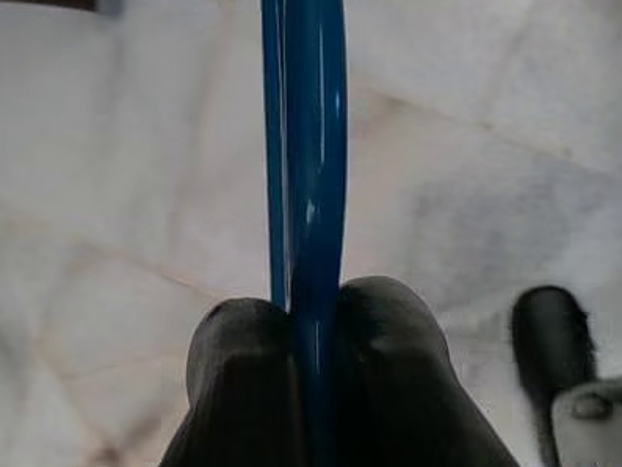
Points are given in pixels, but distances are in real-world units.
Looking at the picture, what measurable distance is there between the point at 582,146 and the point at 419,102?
15.4 centimetres

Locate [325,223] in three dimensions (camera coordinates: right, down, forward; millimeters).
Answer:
(2, -1, 83)

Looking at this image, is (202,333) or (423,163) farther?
(423,163)

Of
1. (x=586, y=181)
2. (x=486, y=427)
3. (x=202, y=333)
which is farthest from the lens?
(x=586, y=181)

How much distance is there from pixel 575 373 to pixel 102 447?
512 millimetres

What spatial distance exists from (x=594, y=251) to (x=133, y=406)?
0.502 meters

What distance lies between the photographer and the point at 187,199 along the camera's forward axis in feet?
2.169

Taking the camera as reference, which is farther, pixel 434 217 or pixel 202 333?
pixel 434 217

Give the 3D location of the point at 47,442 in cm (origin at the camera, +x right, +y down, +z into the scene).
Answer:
(-31.3, 24.8, 71.3)

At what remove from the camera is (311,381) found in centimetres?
8.3

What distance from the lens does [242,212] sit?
652mm

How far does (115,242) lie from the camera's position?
679mm

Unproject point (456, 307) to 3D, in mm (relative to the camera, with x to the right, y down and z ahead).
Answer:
(143, 74, 626)

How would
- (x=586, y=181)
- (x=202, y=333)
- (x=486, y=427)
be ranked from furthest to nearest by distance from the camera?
(x=586, y=181) > (x=202, y=333) > (x=486, y=427)

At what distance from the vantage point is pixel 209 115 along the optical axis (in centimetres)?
65.3

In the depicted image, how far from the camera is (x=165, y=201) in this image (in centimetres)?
66.5

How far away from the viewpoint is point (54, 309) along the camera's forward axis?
2.300ft

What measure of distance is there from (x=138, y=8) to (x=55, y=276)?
1.001 ft

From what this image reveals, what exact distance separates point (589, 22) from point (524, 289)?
249 millimetres

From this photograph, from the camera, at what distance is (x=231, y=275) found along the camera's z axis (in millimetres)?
657

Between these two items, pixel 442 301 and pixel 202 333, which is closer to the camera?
pixel 202 333

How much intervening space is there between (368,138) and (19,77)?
412mm

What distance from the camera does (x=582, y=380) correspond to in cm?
59.9
